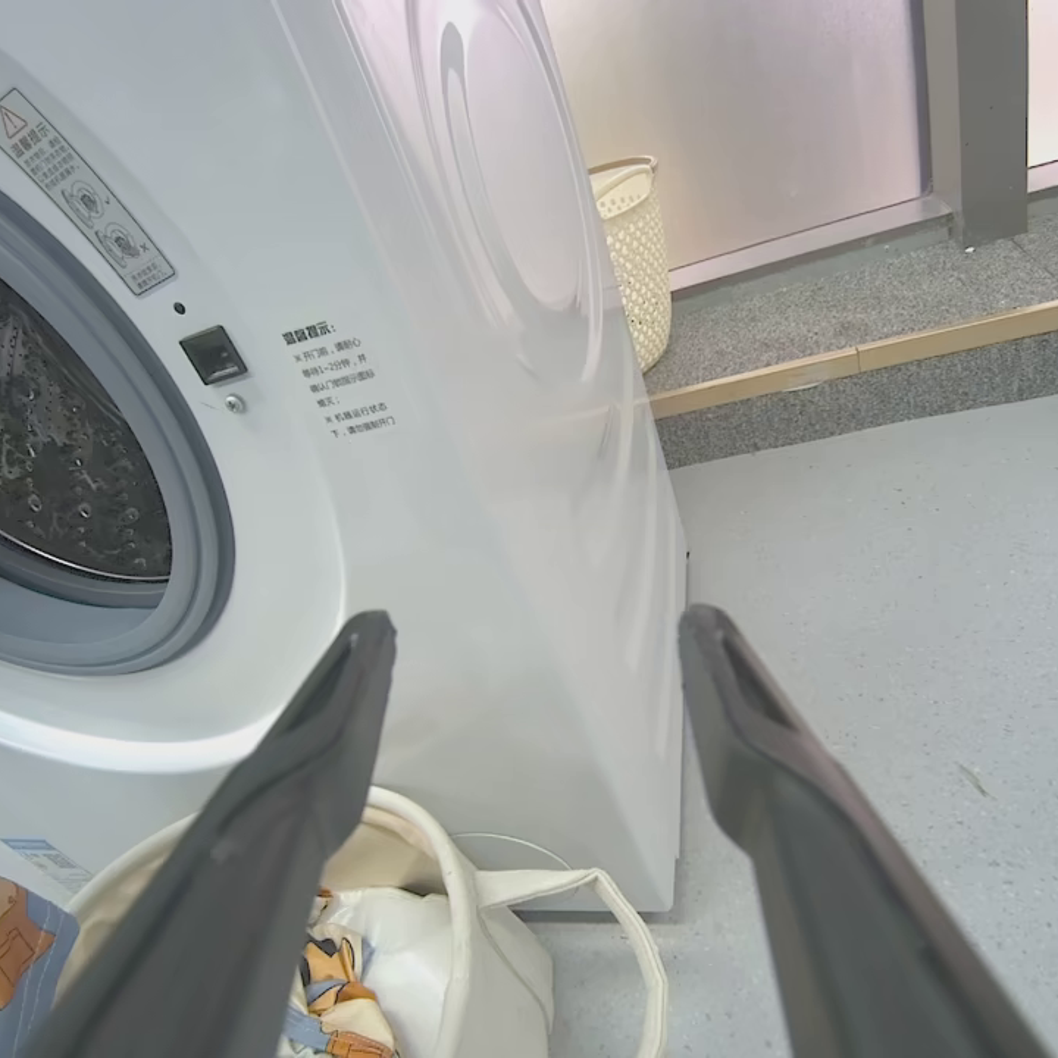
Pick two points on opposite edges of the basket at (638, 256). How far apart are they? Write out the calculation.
Physical size ~ 26.2 cm
Edge pixels: (621, 159), (658, 360)
Size in the image = sqrt((658 - 621)**2 + (360 - 159)**2) = 204 px
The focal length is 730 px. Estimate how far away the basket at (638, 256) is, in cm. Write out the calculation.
Depth = focal length * physical size / size in the image = 730 * 26.2 / 204 = 93.8 cm
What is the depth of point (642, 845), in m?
0.459
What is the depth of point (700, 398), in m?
0.960
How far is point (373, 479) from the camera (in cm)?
31.3
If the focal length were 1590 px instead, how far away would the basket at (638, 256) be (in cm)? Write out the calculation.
Depth = focal length * physical size / size in the image = 1590 * 26.2 / 204 = 204.2 cm
